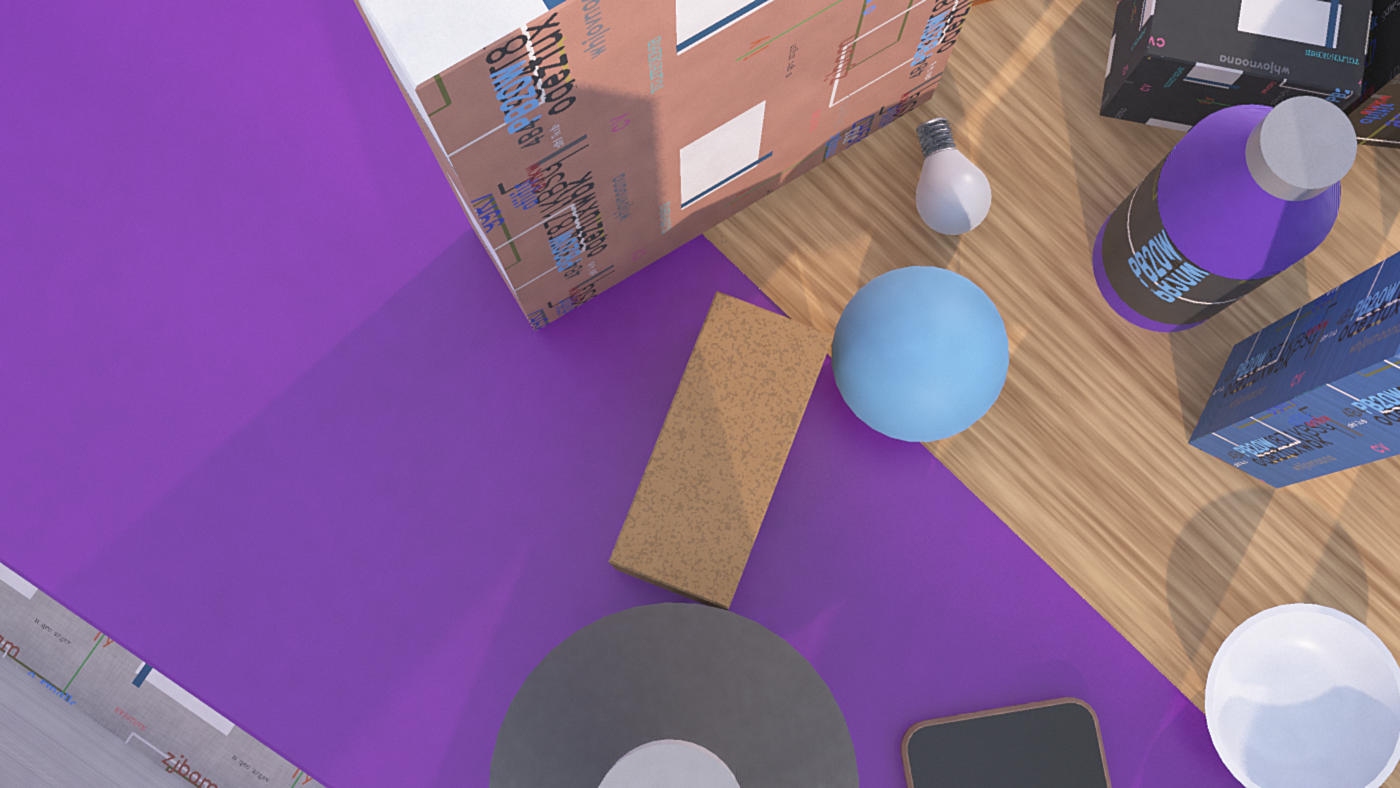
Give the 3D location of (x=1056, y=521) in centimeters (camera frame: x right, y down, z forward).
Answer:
(14.1, 5.0, 60.9)

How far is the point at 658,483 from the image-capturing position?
1.828 ft

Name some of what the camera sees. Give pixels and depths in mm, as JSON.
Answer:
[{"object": "bowl", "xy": [1305, 701], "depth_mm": 594}, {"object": "bottle", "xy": [1224, 212], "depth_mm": 507}]

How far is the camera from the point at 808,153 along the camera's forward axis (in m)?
0.61

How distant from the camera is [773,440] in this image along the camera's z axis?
56.0 centimetres

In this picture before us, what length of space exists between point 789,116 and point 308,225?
0.21 m

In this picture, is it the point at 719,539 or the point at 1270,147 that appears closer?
the point at 1270,147

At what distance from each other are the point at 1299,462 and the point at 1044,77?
18.9cm

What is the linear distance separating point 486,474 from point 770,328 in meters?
0.13

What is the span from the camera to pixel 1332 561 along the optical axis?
23.90 inches

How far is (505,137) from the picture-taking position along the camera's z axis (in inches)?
16.19

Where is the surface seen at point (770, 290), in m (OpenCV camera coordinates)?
(0.028, -0.042, 0.624)

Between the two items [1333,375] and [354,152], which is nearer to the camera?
[1333,375]

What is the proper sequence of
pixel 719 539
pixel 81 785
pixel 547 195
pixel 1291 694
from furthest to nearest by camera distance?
1. pixel 81 785
2. pixel 1291 694
3. pixel 719 539
4. pixel 547 195

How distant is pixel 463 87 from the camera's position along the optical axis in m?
0.37

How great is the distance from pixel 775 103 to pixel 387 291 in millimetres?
192

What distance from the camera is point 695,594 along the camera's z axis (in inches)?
21.69

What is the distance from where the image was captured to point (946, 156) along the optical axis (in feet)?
2.00
